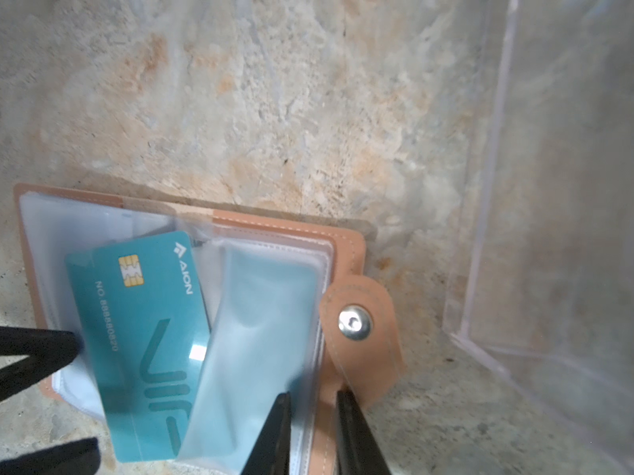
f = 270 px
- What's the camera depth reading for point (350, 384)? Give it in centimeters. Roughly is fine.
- Roughly 8cm.
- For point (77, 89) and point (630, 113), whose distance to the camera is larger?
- Point (77, 89).
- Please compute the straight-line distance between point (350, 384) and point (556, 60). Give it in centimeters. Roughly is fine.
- Roughly 11cm.
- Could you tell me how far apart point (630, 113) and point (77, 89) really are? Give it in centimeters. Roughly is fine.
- Roughly 20cm.
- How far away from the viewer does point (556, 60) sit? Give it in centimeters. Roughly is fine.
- Roughly 8cm.
